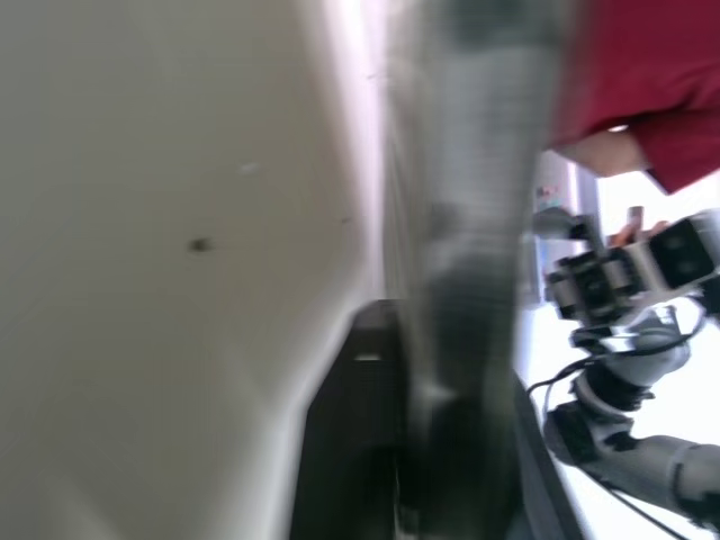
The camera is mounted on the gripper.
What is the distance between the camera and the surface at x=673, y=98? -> 0.818 meters.
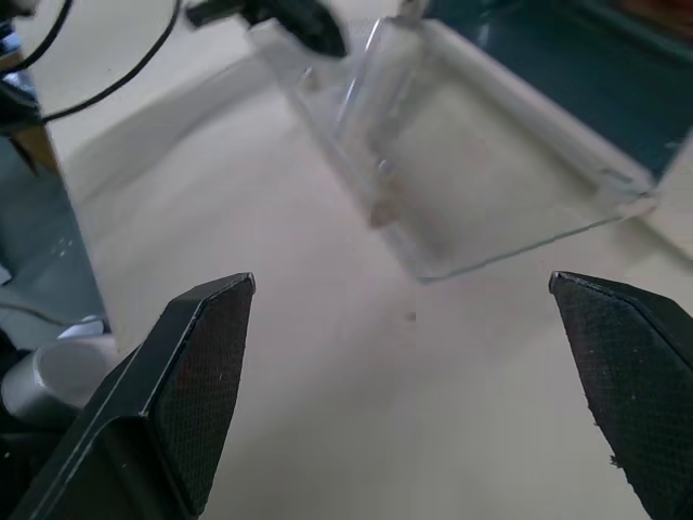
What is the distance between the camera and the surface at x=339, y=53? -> 0.349 meters.
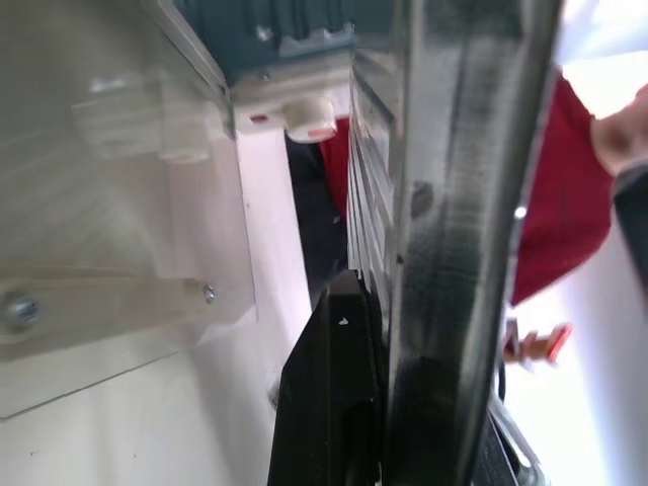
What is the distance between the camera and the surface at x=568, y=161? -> 0.846 meters.
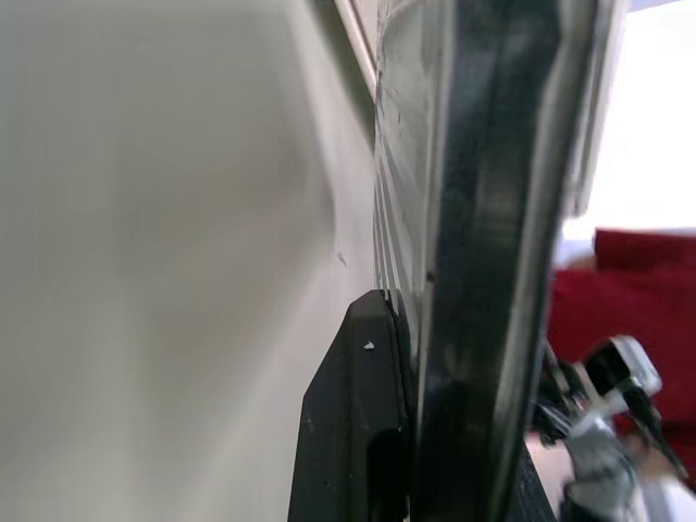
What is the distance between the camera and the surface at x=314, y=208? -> 0.260 meters.
